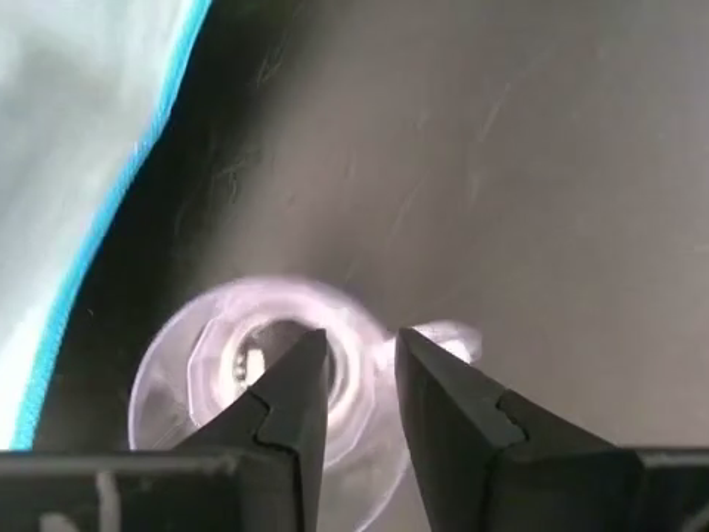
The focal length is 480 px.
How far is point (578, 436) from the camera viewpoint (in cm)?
6.3

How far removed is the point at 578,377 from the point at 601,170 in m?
0.09

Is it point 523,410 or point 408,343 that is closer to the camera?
point 523,410

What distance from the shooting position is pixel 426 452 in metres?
0.09

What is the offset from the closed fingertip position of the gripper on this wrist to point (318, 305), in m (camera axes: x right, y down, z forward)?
(-0.018, -0.003, 0.095)

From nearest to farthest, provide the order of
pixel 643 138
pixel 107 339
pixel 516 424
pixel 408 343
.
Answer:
pixel 516 424 → pixel 408 343 → pixel 107 339 → pixel 643 138

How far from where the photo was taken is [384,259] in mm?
209

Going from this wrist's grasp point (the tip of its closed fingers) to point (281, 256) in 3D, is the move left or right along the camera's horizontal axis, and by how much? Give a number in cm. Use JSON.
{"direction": "left", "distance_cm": 3.4}

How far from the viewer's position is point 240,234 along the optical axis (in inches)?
8.03

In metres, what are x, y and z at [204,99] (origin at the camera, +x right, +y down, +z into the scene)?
(-0.066, -0.073, 0.206)

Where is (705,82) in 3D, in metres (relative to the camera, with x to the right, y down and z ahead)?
(0.157, -0.082, 0.225)

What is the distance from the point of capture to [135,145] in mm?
127

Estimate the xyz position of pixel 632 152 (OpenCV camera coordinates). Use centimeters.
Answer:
(12.3, -5.0, 22.1)

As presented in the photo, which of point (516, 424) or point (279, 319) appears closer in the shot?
point (516, 424)

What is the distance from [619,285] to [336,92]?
15.1 centimetres

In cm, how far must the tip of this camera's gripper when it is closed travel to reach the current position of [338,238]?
10.3

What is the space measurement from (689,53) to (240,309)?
23.1 cm

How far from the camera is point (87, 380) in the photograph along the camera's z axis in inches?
7.69

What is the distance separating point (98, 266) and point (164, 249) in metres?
0.03

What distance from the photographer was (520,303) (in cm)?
21.3

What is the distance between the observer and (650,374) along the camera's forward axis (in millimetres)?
216

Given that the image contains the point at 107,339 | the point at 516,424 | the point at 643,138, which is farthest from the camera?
the point at 643,138

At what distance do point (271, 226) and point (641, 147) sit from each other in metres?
0.17

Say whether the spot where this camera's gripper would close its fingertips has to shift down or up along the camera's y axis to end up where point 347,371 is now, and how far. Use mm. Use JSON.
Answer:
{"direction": "down", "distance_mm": 25}

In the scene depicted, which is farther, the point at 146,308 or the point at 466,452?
the point at 146,308

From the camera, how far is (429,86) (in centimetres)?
21.4

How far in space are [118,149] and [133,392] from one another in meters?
0.12
